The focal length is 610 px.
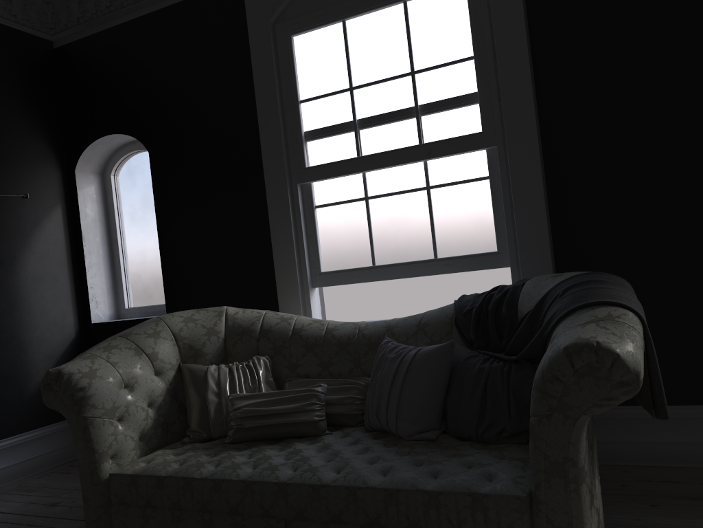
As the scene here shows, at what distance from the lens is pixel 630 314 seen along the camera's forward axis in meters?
2.17

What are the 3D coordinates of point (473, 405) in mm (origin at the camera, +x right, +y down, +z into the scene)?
(537, 572, 2685)

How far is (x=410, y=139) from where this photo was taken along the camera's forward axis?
3.84m

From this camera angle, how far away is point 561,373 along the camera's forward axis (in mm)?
1987

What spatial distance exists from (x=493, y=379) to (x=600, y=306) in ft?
2.06

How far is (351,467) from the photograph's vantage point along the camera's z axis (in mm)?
2514

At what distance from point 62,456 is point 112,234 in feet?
6.26

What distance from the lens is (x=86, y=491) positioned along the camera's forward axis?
296 centimetres

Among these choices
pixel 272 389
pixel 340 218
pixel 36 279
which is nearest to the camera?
pixel 272 389

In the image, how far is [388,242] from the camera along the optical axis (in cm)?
399

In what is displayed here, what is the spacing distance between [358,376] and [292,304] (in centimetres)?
101

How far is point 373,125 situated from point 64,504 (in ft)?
10.2

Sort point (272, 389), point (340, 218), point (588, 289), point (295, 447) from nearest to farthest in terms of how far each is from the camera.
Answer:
1. point (588, 289)
2. point (295, 447)
3. point (272, 389)
4. point (340, 218)

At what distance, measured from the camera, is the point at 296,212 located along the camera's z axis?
4179 mm

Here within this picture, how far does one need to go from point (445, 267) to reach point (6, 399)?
3.38 metres

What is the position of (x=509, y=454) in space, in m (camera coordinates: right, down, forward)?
(0.64, 0.72, 2.47)

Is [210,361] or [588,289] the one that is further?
[210,361]

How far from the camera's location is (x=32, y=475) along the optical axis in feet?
15.1

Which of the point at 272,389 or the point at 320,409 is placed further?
the point at 272,389

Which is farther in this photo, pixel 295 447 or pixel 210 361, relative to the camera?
pixel 210 361

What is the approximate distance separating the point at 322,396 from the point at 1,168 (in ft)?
10.9

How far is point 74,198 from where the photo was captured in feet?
17.1

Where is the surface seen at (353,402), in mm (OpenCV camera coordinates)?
(13, 659, 3180)
